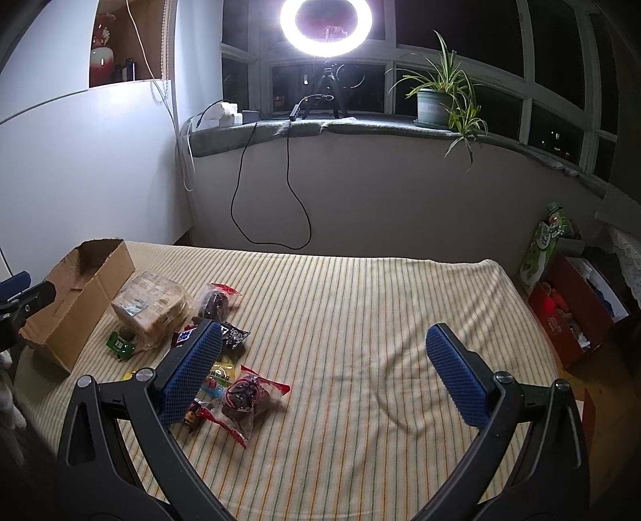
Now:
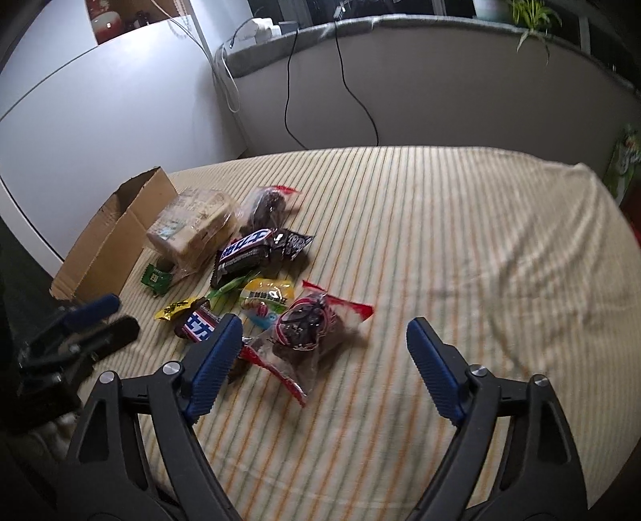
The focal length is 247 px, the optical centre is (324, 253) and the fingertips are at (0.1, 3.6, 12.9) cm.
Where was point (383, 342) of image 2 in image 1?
[297, 409]
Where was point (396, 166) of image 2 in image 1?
[317, 276]
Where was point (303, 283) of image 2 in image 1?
[241, 367]
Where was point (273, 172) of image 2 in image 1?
[219, 268]
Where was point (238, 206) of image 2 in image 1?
[190, 297]
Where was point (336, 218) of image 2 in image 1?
[266, 318]
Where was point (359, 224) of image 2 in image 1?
[283, 324]
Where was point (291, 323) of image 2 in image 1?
[235, 394]
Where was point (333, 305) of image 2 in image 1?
[262, 384]
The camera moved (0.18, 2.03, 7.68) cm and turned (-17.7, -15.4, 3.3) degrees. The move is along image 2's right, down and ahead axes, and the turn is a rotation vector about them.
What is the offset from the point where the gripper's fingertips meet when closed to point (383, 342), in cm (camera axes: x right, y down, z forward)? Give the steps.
In image 1: (297, 409)
Lens distortion: too large to triangulate
Depth ≈ 14.2 cm
Right of the camera ≈ 3.6 cm
Down from the camera ≈ 5.5 cm
From the fingertips = (right, down, depth) − fingertips = (3.6, 5.5, 14.2) − (0.1, 3.6, 12.9) = (3.5, 1.9, 1.3) cm
Between the fingers? no
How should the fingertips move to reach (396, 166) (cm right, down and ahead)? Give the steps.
In image 1: (317, 276)
Lens distortion: too large to triangulate
Depth ≈ 25.2 cm
Right of the camera ≈ 8.0 cm
Down from the camera ≈ -9.5 cm
From the fingertips = (right, down, depth) − fingertips = (8.0, -9.5, 25.2) − (0.1, 3.6, 12.9) = (7.9, -13.1, 12.3) cm
Between the fingers? no
